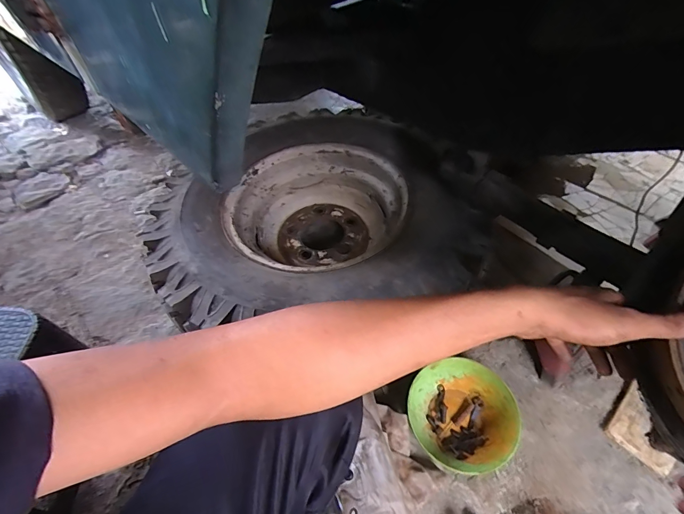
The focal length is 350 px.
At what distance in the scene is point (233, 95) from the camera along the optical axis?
21.8cm

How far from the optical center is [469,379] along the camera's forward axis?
0.736m

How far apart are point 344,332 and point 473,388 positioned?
57.5cm

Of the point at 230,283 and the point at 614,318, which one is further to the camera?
the point at 230,283

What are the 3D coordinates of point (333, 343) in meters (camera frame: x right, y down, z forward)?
(-0.007, 0.064, 0.265)

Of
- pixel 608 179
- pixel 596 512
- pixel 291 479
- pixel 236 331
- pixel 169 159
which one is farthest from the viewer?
pixel 169 159

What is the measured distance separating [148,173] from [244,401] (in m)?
1.276

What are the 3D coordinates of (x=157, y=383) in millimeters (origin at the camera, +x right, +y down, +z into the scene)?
(-114, 79, 220)

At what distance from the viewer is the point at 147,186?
1222mm

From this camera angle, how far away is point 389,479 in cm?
54.1

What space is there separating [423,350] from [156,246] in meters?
0.670

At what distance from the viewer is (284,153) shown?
101.4cm

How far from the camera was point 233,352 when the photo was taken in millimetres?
248

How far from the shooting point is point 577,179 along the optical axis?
3.885ft

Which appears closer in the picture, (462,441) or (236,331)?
(236,331)

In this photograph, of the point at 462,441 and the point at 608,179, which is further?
the point at 608,179

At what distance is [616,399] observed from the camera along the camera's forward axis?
0.714m

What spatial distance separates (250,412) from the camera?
26.5 centimetres

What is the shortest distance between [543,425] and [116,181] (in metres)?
1.426

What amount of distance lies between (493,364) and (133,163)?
1357 millimetres

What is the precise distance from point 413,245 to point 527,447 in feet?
1.447

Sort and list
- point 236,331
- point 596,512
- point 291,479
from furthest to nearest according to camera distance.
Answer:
point 596,512 → point 291,479 → point 236,331

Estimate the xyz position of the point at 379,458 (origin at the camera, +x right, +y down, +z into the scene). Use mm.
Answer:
(58, 313, 549)
